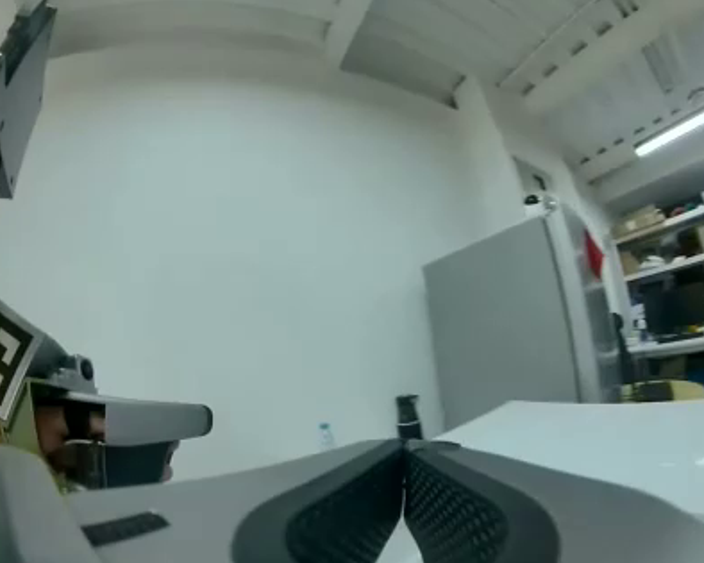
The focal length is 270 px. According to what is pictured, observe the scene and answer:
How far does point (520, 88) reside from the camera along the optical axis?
63.75 inches

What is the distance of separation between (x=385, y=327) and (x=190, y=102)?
1.282 meters

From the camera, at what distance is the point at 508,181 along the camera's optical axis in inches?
51.64

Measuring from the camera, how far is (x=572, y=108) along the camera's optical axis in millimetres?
1692

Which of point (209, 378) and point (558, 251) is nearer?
point (558, 251)

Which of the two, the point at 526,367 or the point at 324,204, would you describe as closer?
the point at 526,367

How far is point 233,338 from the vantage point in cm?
83.8

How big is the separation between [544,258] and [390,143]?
1018 millimetres

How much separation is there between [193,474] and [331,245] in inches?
35.59

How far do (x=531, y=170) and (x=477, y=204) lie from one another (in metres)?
0.443

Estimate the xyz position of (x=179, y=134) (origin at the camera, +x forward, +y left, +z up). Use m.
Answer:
(0.973, 0.707, 0.590)

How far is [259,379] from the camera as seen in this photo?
2.709 ft

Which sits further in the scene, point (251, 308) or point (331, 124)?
point (331, 124)

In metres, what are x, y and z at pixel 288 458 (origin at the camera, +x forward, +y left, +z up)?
(0.771, 0.224, -0.561)

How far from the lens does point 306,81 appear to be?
1.273 meters

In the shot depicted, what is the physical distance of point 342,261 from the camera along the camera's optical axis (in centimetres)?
104.5

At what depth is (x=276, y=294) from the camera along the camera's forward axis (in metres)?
0.927

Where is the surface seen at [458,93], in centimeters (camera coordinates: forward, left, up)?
(166.2, -70.8, 138.3)

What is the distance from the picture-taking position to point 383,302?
1051 millimetres

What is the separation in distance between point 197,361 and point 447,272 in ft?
2.869

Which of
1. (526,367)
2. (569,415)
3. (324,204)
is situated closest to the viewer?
(569,415)

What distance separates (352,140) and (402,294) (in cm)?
77.7

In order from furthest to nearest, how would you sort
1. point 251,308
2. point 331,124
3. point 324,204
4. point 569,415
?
point 331,124, point 324,204, point 251,308, point 569,415
